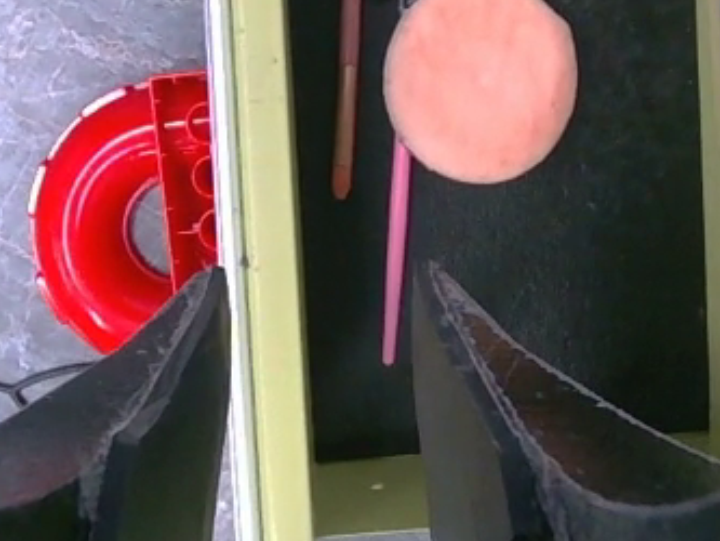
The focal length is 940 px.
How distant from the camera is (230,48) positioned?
218mm

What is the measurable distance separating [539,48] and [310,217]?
8.3 cm

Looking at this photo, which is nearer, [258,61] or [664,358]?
[258,61]

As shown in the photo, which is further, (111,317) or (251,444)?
(111,317)

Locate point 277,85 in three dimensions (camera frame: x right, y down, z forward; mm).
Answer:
(-19, -44, 217)

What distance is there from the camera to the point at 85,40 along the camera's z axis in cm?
28.9

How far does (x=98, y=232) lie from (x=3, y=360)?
0.055 metres

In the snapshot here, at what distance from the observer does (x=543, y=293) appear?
28.9 centimetres

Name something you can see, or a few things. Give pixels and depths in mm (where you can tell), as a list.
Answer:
- round peach puff (478,74): 263 mm
- green box tray (251,96): 217 mm
- reddish pencil (351,9): 269 mm
- pink pencil (396,258)

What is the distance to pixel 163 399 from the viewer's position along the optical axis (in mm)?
92

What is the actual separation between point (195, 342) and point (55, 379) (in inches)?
8.33

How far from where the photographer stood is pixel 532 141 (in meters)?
0.270

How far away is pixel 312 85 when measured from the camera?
0.276 metres

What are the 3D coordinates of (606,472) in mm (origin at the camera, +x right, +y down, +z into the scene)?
(18, 15, 72)

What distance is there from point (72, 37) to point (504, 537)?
0.840ft

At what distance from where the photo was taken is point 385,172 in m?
0.280

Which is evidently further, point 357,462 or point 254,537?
point 357,462

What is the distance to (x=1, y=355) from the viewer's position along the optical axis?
30.1 centimetres
